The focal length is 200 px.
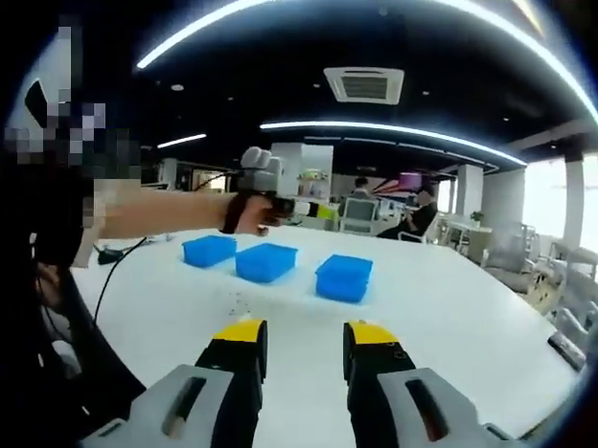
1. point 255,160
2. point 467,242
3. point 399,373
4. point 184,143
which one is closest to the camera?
point 399,373

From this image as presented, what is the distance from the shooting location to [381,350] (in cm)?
7.1

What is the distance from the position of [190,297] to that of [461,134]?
14.514 feet

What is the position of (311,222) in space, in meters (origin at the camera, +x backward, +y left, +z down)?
(-3.402, -0.218, -0.024)

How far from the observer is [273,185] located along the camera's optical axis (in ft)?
1.08

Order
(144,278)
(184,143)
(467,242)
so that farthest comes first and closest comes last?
(184,143) → (467,242) → (144,278)

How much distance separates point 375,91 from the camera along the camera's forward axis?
209.0cm

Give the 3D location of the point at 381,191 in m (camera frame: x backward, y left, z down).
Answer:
(-4.575, -2.003, -0.786)

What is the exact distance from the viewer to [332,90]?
8.098 ft

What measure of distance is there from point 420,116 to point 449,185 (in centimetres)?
279.6

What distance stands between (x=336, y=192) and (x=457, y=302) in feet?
15.10

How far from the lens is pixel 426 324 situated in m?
0.30

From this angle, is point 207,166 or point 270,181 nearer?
point 270,181

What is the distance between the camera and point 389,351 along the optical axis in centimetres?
6.9

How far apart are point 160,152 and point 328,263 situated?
537.5 cm

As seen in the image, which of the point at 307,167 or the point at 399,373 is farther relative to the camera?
the point at 307,167

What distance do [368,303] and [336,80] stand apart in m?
2.56

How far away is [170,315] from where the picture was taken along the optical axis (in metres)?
0.29

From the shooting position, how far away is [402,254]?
80.5cm

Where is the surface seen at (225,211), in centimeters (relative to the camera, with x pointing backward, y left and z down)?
(-31.4, 11.9, -2.1)

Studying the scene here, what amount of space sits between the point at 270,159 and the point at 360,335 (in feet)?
0.99

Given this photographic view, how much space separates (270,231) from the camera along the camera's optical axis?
1096 millimetres

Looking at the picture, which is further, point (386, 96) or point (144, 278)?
point (386, 96)
